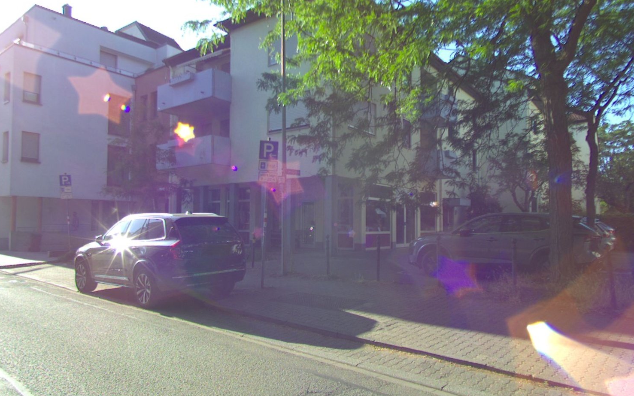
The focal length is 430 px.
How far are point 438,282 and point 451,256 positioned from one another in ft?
2.42

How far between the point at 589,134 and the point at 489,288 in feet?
140

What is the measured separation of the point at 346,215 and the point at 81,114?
52.7 feet

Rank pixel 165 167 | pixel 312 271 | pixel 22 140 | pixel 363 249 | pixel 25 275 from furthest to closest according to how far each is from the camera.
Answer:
1. pixel 22 140
2. pixel 165 167
3. pixel 363 249
4. pixel 25 275
5. pixel 312 271

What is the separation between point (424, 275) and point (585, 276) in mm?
4387

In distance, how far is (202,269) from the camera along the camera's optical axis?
7926mm

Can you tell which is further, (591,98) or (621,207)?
(621,207)

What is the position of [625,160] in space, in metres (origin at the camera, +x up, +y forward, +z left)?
(1.94, 23.08, -16.46)

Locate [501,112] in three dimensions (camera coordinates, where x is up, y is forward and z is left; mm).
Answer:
(2790, 14548, -6207)

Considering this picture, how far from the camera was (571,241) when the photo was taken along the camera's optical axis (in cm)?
807

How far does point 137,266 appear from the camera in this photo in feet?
27.0

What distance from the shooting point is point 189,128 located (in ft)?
71.6

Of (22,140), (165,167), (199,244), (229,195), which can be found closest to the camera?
(199,244)

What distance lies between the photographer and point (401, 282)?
1001 centimetres

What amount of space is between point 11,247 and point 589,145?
48.6 meters

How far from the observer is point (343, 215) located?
58.9 feet

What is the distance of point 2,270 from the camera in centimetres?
1460

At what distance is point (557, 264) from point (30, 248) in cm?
2311

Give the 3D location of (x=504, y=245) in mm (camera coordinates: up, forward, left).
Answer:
(-1046, 9753, -4255)

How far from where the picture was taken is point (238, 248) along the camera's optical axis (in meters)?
8.46

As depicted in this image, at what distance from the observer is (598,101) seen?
42.9 ft

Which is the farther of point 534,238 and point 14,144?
point 14,144

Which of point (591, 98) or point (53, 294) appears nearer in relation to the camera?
point (53, 294)
